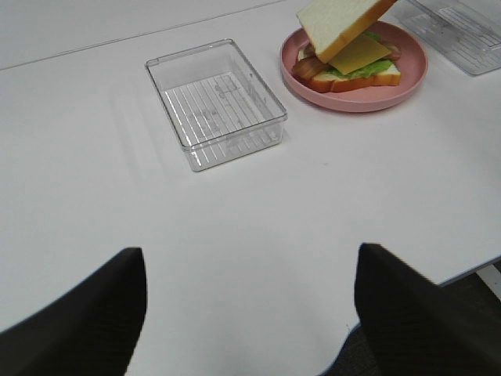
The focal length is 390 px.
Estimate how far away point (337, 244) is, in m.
0.400
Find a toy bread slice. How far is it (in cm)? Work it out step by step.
Location: (324, 82)
Endpoints: (305, 84), (400, 74)
Apparent size = sqrt((400 - 305)^2 + (84 - 74)^2) = 96 px
Actual size: about 13.2 cm
Depth = focal length * actual size / apparent size = 390 * 13.2 / 96 = 53.6 cm
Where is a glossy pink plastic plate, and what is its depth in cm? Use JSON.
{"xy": [374, 98], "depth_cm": 54.0}
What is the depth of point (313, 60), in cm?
55.9
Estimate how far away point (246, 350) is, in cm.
33.6
